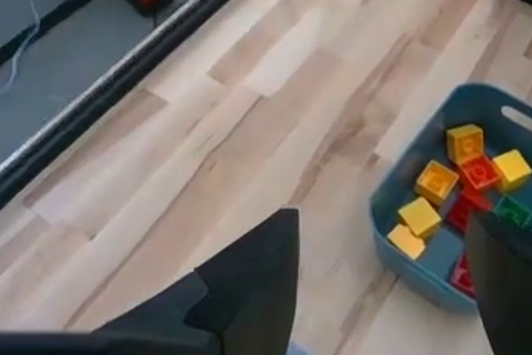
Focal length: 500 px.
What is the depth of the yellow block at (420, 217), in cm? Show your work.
Physical size ≈ 3.4 cm
Edge pixels: (408, 205), (434, 231)
Size in pixels = √((434 − 408)² + (231 − 205)²) = 37 px
Distance = focal length × physical size ÷ size in pixels = 500 × 3.4 ÷ 37 = 45.9 cm
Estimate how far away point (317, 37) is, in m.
0.628
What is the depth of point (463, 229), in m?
0.484
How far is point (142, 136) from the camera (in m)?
0.537
